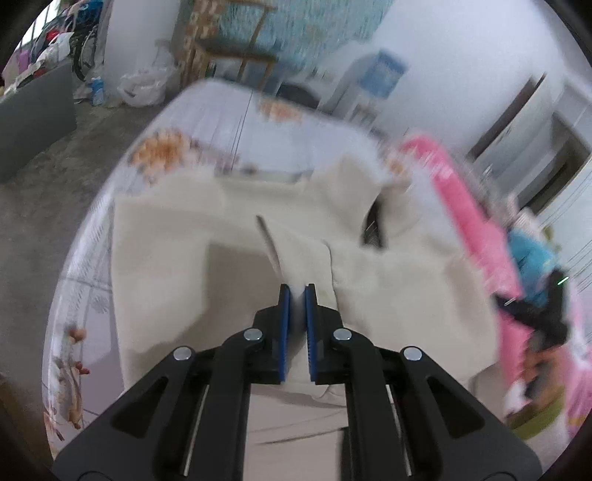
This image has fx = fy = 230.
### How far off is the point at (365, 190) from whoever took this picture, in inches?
It's roughly 9.8 inches from the lens.

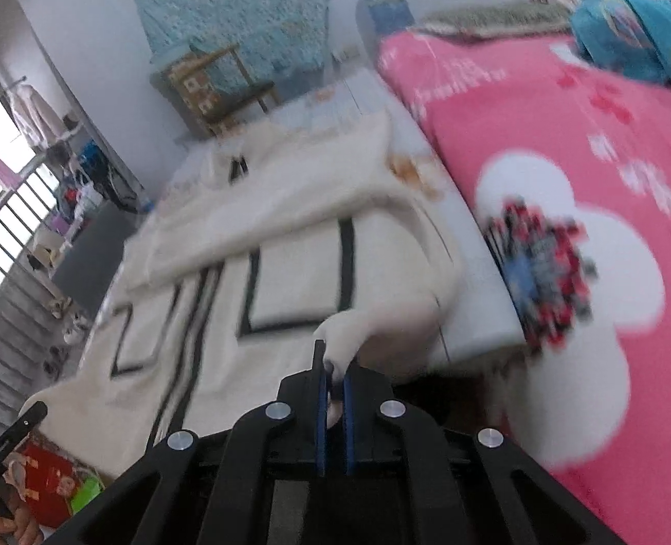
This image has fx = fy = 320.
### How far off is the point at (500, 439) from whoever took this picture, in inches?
It's roughly 2.5 inches from the lens.

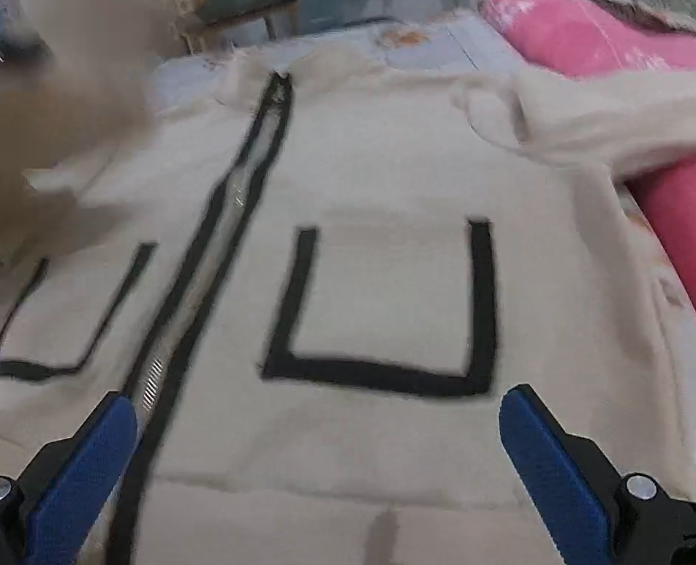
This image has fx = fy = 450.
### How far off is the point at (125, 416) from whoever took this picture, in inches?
It's roughly 3.9 inches from the lens.

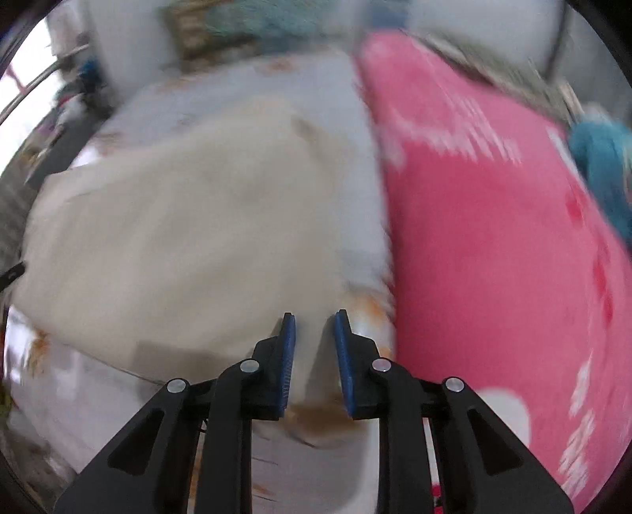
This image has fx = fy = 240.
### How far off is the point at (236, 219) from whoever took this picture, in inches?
It's roughly 6.4 inches from the lens.

